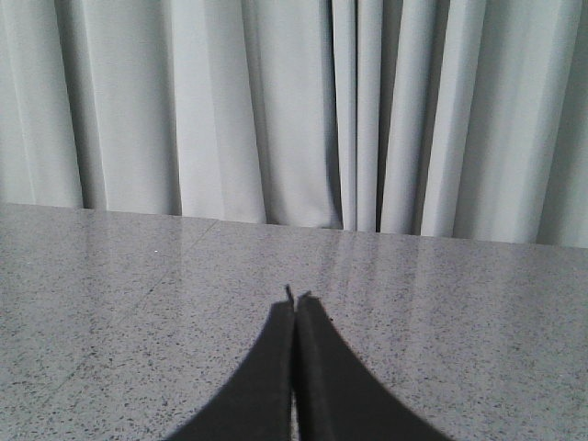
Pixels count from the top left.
Query: How far are the surface at 570,150 and the surface at 203,172 from each other?
Result: Approximately 51.8 cm
Query: Please tell me the depth of the surface at 203,172 as seen from the camera.
Result: Approximately 67.9 cm
Query: Tell me how far into the scene the surface at 546,382 sits, measured from the camera.
Result: Approximately 34.0 cm
Query: Along the viewing direction, how far away is the surface at 530,356?
Result: Approximately 37.2 cm
Query: I'd like the distance from the camera to the surface at 570,150.
Result: Approximately 62.0 cm
